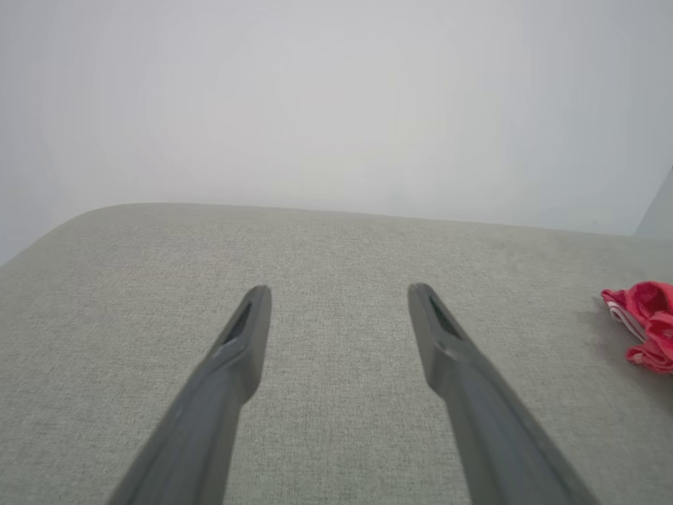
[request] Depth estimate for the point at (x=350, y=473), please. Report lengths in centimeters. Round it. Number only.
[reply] 20
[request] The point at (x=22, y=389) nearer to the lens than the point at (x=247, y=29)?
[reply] Yes
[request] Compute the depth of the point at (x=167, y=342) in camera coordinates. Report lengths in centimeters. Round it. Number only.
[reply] 27
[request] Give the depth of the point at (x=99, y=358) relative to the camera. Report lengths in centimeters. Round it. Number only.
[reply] 25
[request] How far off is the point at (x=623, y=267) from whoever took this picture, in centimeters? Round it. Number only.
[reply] 40
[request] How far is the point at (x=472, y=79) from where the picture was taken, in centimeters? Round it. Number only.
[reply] 56
